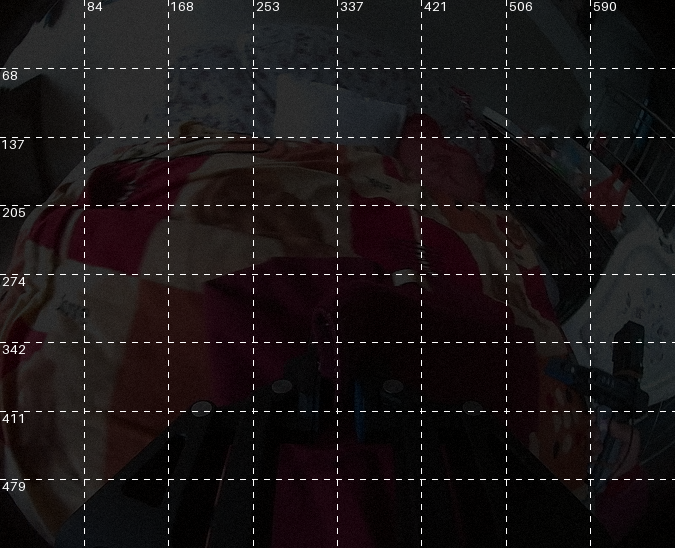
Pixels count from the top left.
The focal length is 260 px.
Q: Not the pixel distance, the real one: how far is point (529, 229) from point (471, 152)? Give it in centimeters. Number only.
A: 50.5
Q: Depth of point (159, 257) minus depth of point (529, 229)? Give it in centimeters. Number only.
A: -81.7
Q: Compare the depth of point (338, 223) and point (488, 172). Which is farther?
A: point (488, 172)
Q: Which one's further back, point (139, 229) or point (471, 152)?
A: point (471, 152)
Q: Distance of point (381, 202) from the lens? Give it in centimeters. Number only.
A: 45.0
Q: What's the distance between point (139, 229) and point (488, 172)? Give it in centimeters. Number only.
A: 127.5
